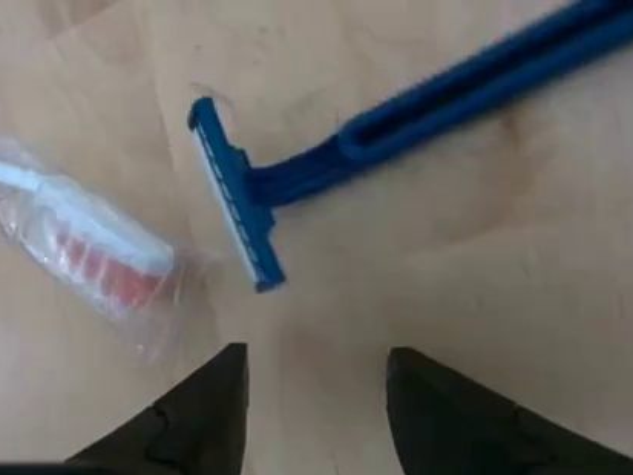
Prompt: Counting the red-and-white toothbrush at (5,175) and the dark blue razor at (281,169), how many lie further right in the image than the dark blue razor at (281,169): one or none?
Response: none

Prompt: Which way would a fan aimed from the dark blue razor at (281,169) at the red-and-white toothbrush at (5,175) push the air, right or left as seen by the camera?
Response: left

